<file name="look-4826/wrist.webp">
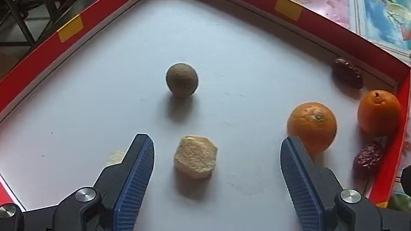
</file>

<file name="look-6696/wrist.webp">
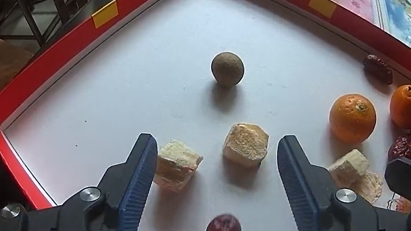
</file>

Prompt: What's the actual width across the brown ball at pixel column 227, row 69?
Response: roughly 0.021 meters

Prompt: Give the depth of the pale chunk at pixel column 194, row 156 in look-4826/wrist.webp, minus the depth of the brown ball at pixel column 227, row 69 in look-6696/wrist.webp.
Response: -0.027 meters

